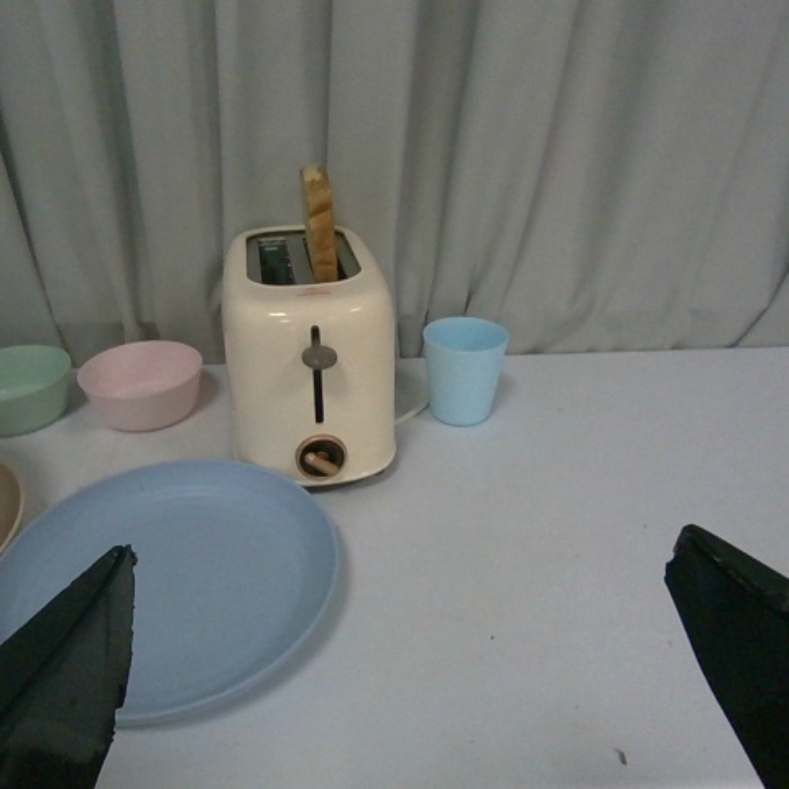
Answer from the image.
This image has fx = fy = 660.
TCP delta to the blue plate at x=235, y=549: left: 0.072 m, then down: 0.260 m, then forward: 0.281 m
